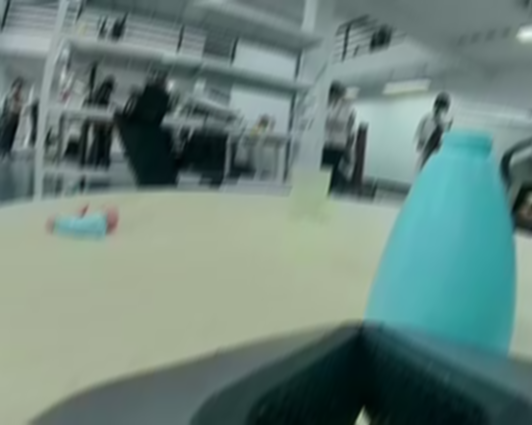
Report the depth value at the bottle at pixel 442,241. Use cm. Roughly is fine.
12
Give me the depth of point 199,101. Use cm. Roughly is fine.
213
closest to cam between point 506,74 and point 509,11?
point 509,11
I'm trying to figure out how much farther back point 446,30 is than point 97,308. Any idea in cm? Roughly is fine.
302
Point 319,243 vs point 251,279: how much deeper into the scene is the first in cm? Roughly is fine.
13
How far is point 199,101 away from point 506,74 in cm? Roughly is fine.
461
